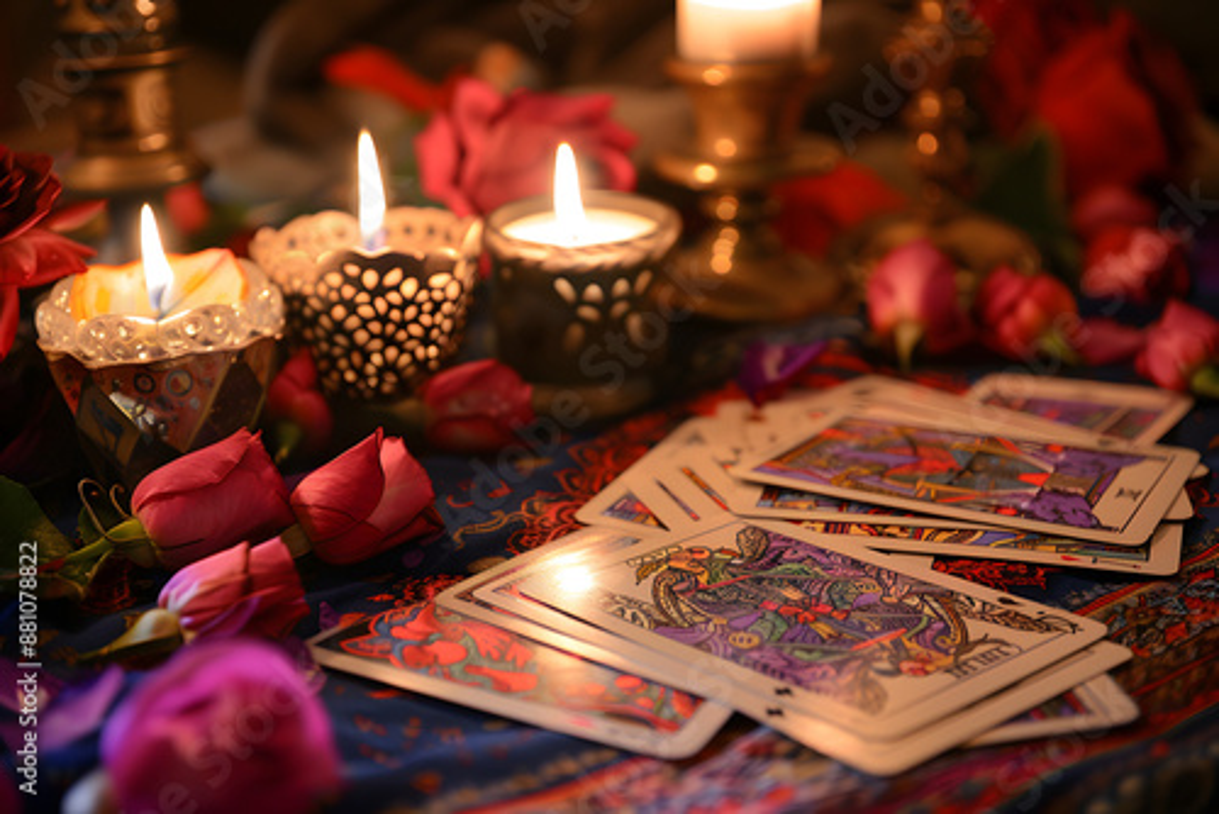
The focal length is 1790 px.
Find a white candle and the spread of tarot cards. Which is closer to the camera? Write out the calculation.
White candle: pixel (576, 215), depth: about 49.1 cm
Spread of tarot cards: pixel (817, 573), depth: about 41.9 cm
Compare the depths: 41.9 < 49.1
Closer: spread of tarot cards
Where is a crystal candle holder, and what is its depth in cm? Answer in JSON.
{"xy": [162, 374], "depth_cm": 41.1}
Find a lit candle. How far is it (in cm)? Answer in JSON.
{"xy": [157, 281], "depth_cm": 43.1}
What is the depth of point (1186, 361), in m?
0.499
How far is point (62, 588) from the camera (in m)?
0.398
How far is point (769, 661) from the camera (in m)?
0.386
